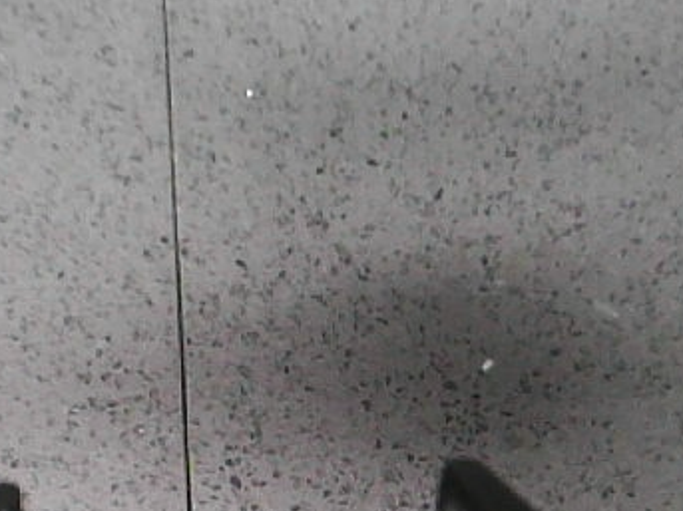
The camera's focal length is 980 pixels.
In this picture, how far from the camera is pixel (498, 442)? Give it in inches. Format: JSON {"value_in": 11.4}
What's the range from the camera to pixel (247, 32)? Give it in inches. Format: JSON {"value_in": 11.9}
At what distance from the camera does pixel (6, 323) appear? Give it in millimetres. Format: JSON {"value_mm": 279}
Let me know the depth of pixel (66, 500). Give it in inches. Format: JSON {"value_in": 10.7}
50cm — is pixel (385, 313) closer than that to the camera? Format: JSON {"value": true}
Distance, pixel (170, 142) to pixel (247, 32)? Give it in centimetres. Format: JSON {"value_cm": 4.2}
